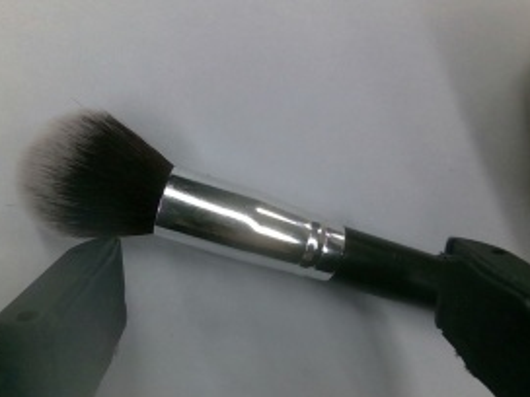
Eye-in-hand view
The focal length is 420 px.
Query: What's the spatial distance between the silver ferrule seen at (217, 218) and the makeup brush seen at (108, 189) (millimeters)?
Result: 29
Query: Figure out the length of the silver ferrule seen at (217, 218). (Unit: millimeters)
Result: 50
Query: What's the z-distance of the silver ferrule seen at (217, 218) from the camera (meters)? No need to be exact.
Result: 0.11
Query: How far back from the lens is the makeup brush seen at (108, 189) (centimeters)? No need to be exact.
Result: 11
